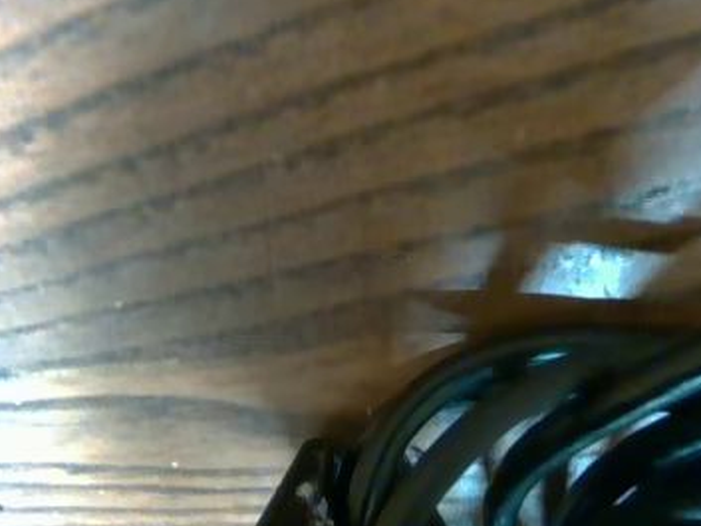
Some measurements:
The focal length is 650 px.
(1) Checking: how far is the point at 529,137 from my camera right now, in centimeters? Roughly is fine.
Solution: 7 centimeters
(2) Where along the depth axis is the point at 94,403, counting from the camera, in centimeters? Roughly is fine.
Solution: 10 centimeters
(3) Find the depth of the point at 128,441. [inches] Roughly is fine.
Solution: 4 inches
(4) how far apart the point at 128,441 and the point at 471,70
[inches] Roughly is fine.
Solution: 3 inches
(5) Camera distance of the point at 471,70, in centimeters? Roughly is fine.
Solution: 6 centimeters
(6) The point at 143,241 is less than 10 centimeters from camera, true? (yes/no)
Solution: yes
